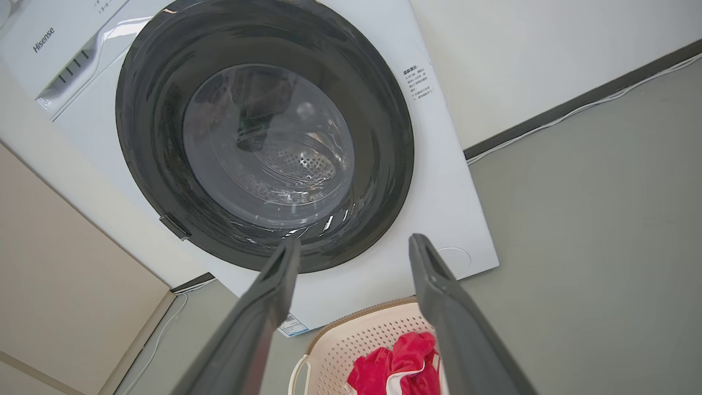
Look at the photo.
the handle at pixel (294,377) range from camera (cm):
51.0
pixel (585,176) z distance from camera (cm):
72.2
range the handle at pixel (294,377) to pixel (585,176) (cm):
88.1
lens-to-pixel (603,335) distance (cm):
43.8
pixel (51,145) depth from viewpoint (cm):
108.3
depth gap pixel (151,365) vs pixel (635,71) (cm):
27.4
